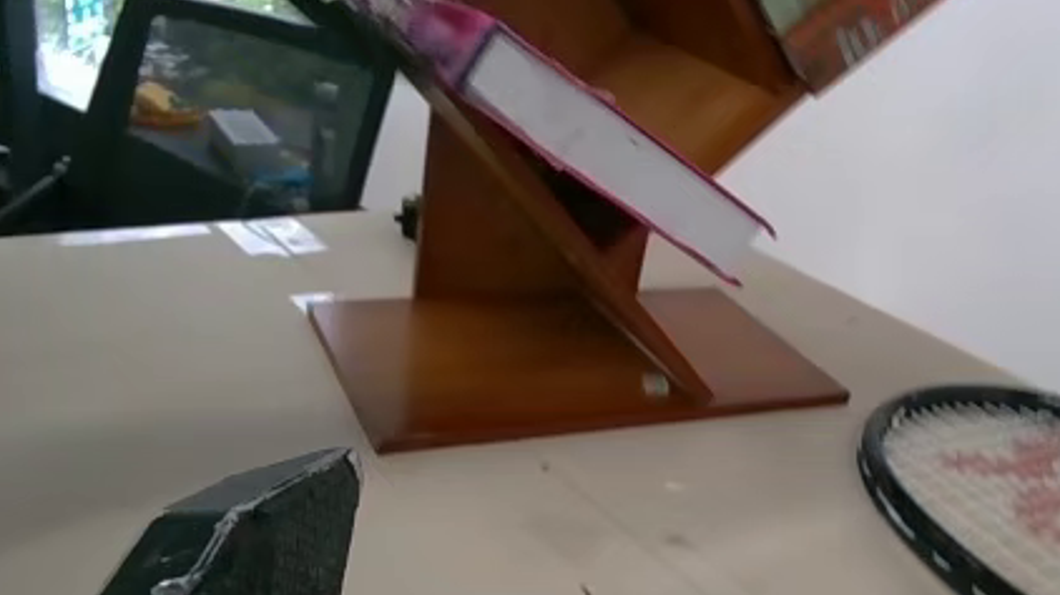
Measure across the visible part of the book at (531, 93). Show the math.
Actual size ≈ 2.9 cm
Edge pixels: (508, 128), (553, 62)
Apparent size = √((553 - 508)² + (128 - 62)²) = 80 px
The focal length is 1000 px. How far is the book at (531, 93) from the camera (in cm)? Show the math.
Depth = focal length × actual size / apparent size = 1000 × 2.9 / 80 = 36.2 cm
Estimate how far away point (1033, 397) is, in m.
0.637
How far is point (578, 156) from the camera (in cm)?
38.0
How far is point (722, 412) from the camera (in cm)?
56.3
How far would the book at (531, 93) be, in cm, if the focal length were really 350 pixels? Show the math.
Depth = focal length × actual size / apparent size = 350 × 2.9 / 80 = 12.7 cm
